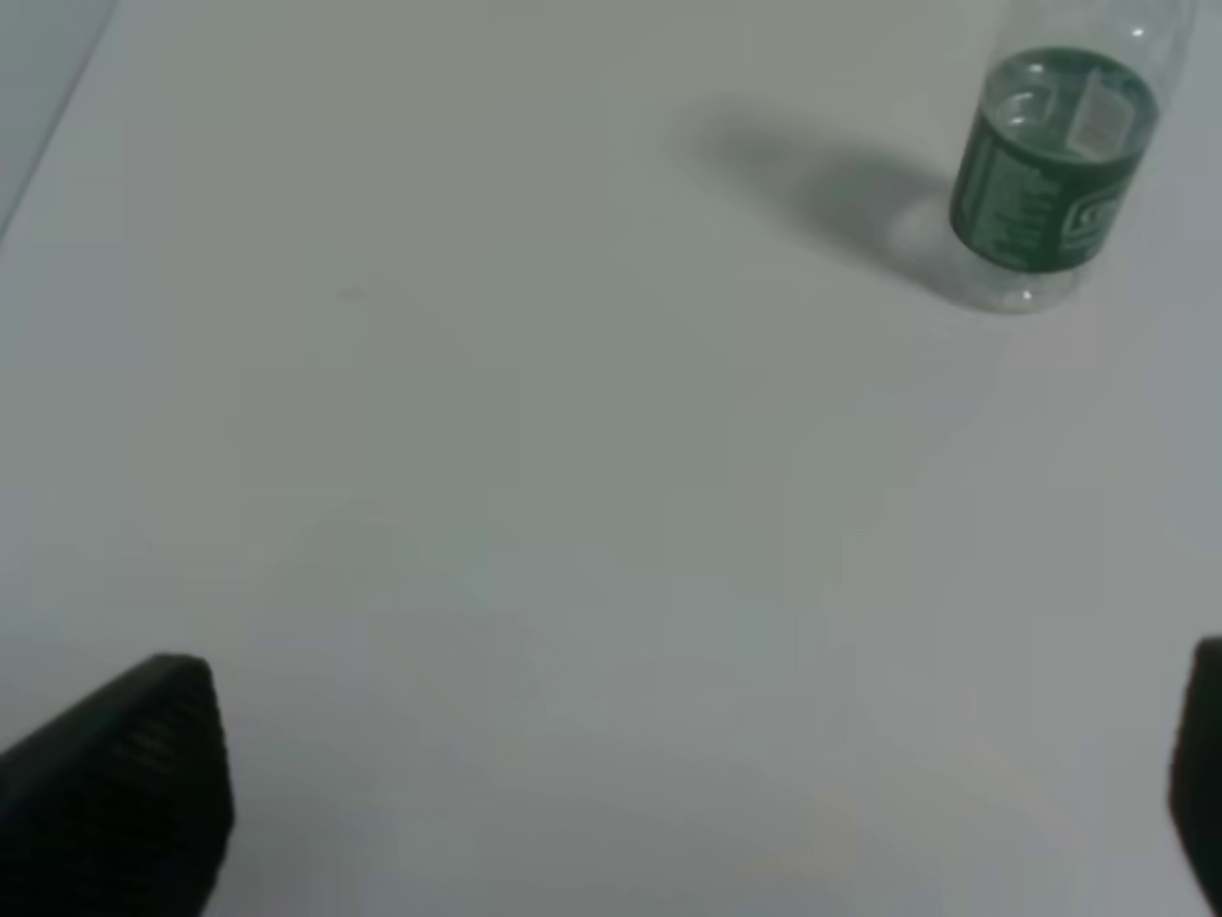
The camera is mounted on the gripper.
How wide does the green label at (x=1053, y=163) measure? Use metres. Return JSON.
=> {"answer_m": 0.055}
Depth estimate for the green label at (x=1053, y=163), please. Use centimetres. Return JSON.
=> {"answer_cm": 38.7}
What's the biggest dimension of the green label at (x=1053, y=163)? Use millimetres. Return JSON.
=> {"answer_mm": 80}
